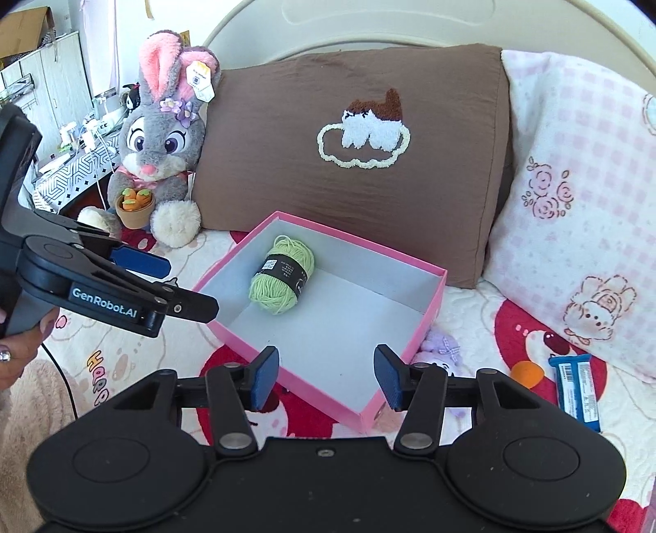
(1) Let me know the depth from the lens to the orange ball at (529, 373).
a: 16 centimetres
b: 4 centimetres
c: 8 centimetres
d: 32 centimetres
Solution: d
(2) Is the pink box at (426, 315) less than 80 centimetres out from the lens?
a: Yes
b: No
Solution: a
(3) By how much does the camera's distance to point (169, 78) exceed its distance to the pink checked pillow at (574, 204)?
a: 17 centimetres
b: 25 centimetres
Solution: a
